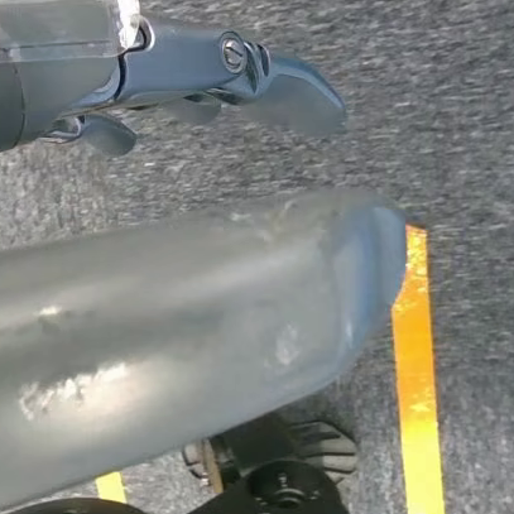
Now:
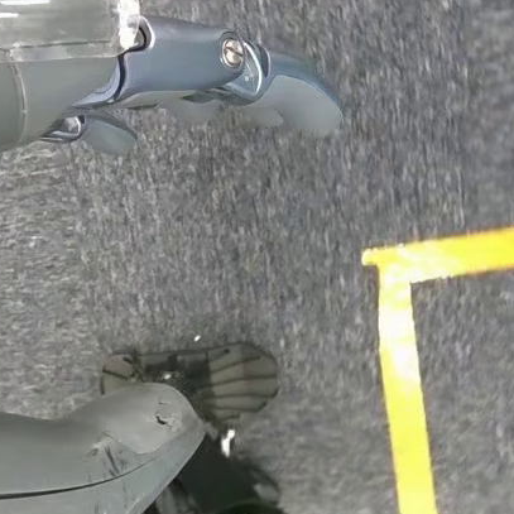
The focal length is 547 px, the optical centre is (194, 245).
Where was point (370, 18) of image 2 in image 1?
out of view
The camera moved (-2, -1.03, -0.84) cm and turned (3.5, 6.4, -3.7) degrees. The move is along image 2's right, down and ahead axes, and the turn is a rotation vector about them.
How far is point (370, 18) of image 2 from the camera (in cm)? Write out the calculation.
In image 1: out of view, so can't triangulate
Depth by eye ≈ 26.4 cm
